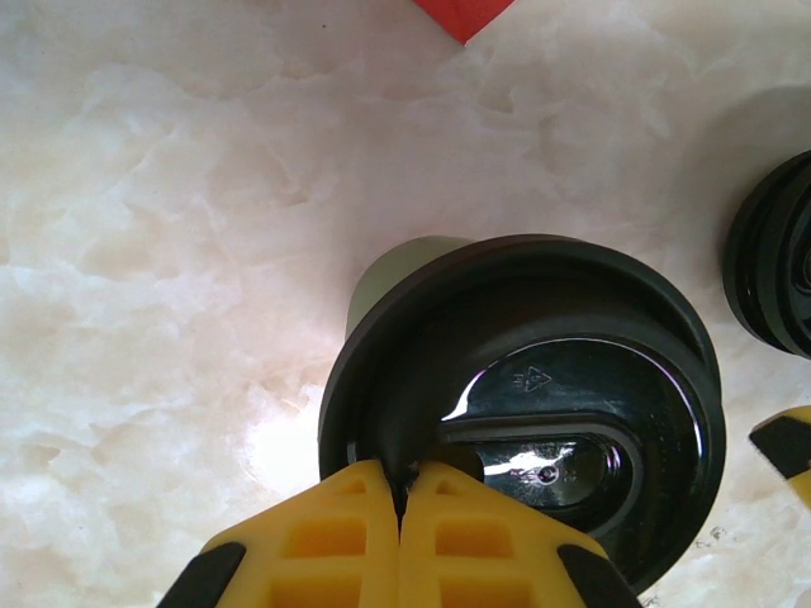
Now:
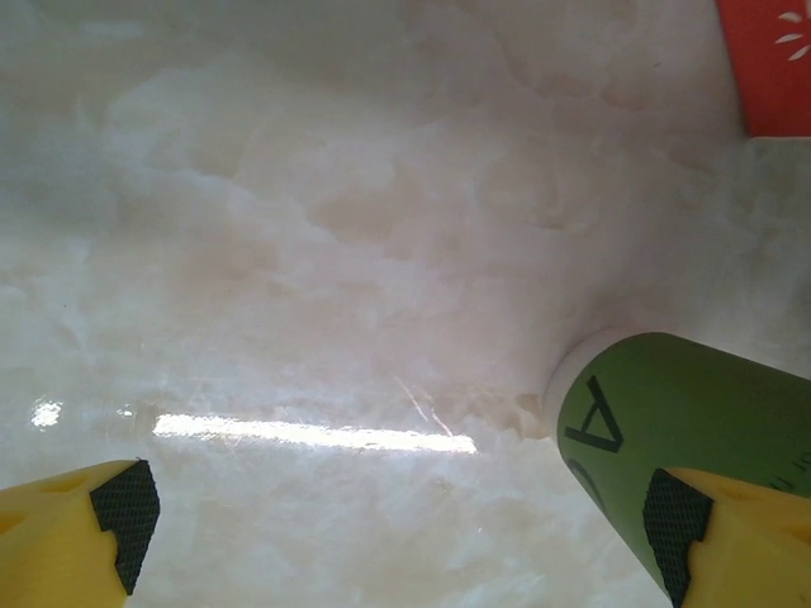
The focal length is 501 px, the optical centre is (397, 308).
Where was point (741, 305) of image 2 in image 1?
[554, 201]
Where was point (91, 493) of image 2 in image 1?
on the gripper
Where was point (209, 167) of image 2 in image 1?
out of view
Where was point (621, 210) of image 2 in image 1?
[360, 163]
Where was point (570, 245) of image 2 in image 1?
[324, 211]
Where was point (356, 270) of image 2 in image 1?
[140, 297]
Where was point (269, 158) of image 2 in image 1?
[29, 239]
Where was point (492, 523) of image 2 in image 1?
hidden
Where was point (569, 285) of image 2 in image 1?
[342, 245]
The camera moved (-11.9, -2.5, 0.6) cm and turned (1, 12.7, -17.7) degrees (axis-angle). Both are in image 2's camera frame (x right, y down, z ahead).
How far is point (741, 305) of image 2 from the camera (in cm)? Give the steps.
Same point in image 1: (554, 201)
Lens distortion: small
Without the rotation = (554, 201) rotated by (-1, -12.7, 17.7) degrees = (462, 248)
Disparity in x = 462 − 741 = -279 px
Pixels from centre = 462 − 397 = 65 px
Depth = (focal length × move right − pixels from centre × move ahead) / disparity = (501 × (-11.9) − 65 × 0.6) / (-279) = (-5961.9 − 39) / (-279) = -6000.9 / (-279) = 21.5 cm
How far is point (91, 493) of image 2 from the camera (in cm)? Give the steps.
Same point in image 1: it moves with the camera, so can't triangulate
Depth ≈ 7.7 cm
